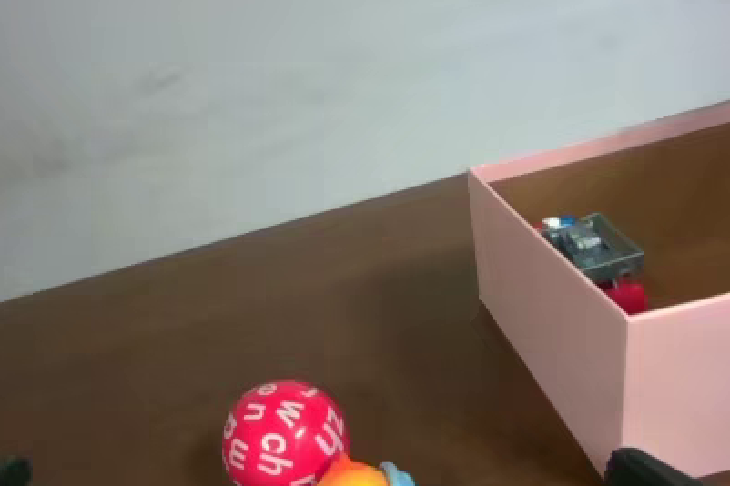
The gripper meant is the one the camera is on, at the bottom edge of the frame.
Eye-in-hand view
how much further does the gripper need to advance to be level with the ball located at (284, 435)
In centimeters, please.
Still 15.3 cm.

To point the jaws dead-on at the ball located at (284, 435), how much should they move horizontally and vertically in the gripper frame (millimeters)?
It's 20 mm left and 125 mm down in the gripper's frame.

